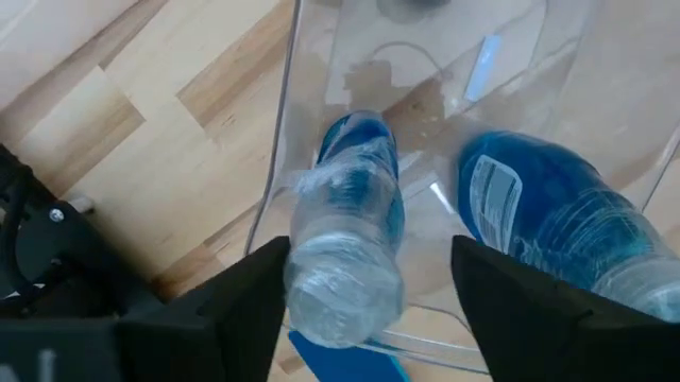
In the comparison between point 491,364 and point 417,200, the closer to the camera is point 491,364.
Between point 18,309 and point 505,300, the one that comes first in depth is point 505,300.
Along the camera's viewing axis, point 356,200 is 11 cm out.
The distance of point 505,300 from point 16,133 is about 33 cm.
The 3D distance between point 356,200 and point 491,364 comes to 6 cm.
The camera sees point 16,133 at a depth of 25 cm.
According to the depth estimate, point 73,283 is 24 cm from the camera.
